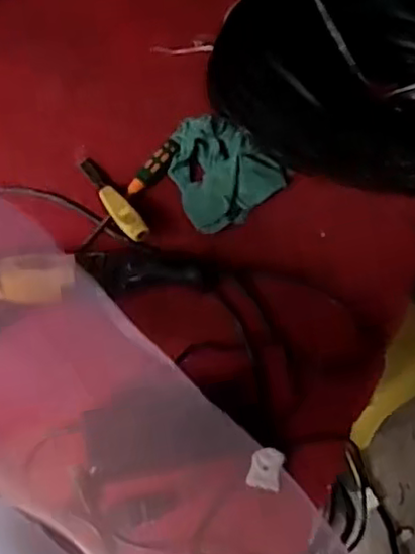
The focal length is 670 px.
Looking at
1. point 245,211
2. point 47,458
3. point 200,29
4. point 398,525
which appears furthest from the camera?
point 398,525

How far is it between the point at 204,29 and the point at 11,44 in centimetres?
33.2

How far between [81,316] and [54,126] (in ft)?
1.15

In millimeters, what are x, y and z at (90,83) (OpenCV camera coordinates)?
(-188, -311, 1062)

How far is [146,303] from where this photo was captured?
2.728 feet

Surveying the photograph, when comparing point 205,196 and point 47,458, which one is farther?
point 205,196

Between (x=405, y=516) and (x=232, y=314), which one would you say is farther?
(x=405, y=516)

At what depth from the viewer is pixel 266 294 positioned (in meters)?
0.86

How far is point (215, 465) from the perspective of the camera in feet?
2.46

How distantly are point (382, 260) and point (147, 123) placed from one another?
40.4cm

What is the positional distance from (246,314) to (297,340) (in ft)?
0.23

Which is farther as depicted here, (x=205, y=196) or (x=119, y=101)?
(x=119, y=101)

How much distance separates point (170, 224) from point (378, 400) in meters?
0.83

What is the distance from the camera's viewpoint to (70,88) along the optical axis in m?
1.06

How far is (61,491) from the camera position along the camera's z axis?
2.399 feet

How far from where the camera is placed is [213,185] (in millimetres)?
905

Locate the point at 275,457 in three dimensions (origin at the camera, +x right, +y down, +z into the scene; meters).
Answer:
(0.075, 0.200, 0.747)

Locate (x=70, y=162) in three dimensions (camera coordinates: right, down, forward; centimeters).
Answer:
(-20.2, -16.8, 97.5)

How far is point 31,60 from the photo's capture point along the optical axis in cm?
109.6

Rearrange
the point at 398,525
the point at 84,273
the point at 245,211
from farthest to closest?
the point at 398,525, the point at 245,211, the point at 84,273

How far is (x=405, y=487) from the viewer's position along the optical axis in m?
1.53

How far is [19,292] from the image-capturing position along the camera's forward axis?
81.7 centimetres

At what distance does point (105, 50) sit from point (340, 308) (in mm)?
598
